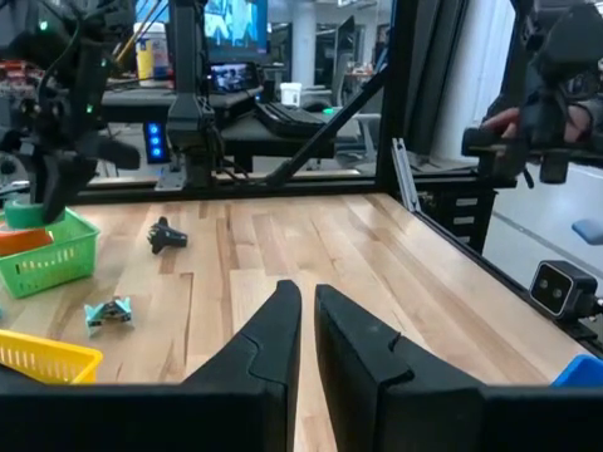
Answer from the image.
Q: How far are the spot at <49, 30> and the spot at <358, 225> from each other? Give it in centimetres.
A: roughly 46.5 centimetres
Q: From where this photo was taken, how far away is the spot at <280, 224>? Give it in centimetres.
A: It's 63.2 centimetres away.
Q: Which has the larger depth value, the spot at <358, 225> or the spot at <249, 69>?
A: That would be the spot at <249, 69>.
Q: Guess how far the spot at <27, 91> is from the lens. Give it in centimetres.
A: Depth: 38.9 centimetres.
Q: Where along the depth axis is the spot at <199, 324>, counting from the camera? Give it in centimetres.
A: Approximately 40.0 centimetres.
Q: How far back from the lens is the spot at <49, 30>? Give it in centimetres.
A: I'd say 38.1 centimetres.
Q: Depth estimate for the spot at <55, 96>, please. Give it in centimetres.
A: Close to 39.6 centimetres.
